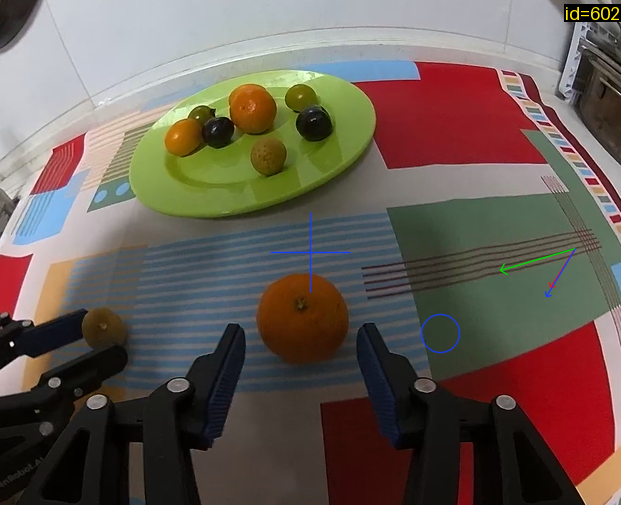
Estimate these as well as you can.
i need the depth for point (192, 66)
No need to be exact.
~27 cm
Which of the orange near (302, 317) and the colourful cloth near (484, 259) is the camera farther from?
the colourful cloth
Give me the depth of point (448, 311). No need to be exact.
~14 cm
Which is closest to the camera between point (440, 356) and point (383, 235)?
point (440, 356)
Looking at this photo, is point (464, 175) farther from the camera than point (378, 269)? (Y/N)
Y
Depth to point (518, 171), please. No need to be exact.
~19 cm
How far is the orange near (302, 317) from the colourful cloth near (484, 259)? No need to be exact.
~12 cm
